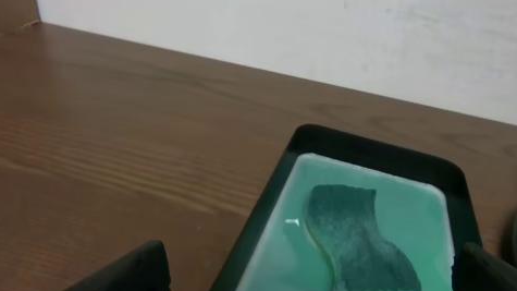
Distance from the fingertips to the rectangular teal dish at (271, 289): 7.1in.
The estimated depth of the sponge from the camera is 10.6in.
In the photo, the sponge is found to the right of the gripper.
